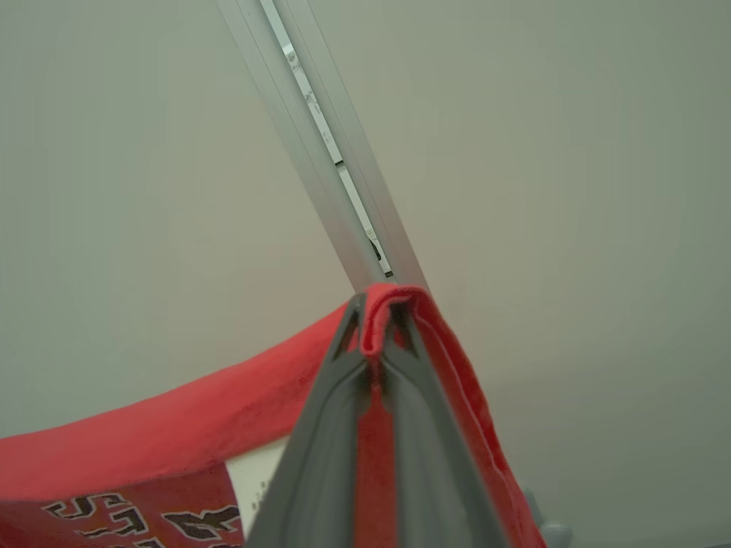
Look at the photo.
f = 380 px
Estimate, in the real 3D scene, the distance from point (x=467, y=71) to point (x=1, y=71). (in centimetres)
53.0cm.
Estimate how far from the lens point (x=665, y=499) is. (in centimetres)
43.2cm.
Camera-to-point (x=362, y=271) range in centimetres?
41.8cm.
